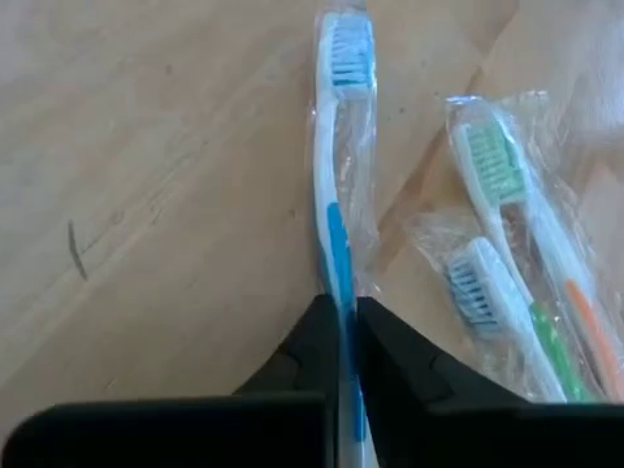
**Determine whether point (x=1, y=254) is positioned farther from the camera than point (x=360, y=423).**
No.

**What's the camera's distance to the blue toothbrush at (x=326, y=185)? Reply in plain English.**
Estimated at 109 mm.

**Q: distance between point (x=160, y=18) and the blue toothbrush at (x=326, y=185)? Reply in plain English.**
Approximately 59 mm.

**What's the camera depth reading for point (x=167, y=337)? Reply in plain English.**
Maybe 88 mm.

